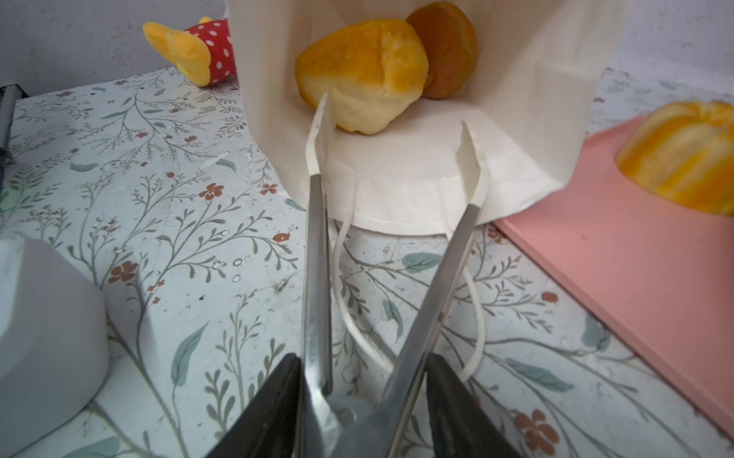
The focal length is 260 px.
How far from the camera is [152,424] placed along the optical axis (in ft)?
0.360

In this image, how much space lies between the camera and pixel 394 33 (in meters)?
0.202

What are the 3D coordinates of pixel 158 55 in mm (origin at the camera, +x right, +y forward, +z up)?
(-364, 454, 279)

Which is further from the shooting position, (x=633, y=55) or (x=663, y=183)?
(x=633, y=55)

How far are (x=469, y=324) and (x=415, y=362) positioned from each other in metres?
0.065

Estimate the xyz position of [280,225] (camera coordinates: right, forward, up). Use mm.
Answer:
(-60, 186, -2)

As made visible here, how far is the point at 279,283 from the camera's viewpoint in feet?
0.506

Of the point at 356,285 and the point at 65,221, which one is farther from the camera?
the point at 65,221

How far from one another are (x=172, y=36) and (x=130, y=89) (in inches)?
5.24

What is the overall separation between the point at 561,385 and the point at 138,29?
66.8 centimetres

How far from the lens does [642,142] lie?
0.672 ft

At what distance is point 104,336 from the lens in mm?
131

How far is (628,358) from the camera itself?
0.411 ft

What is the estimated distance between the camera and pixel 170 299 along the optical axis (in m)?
0.148

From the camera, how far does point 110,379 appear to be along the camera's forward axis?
12.1 cm

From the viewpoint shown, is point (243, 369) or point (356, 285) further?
point (356, 285)

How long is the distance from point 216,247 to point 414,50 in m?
0.207

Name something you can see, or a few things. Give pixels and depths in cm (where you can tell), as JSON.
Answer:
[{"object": "yellow roll", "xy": [358, 75], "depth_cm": 20.2}, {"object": "plush toy", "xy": [199, 52], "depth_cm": 30.7}, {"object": "brown bun", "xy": [448, 52]}, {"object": "fake bread", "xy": [381, 59], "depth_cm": 20.2}]
